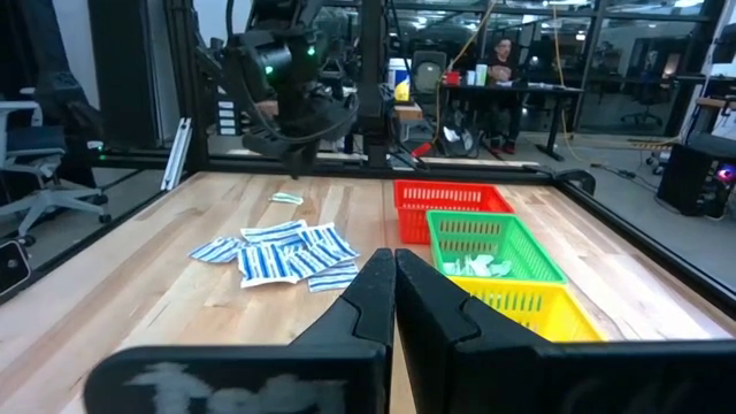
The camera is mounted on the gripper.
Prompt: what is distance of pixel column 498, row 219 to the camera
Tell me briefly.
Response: Close to 46.2 centimetres.

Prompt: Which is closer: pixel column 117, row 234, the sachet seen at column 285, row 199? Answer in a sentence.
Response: It's pixel column 117, row 234.

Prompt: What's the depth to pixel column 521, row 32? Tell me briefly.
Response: Approximately 406.4 centimetres.

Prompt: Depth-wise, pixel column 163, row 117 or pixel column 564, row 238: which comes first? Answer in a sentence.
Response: Pixel column 564, row 238 is nearer.

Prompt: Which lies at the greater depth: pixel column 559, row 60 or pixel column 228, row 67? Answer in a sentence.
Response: It would be pixel column 559, row 60.

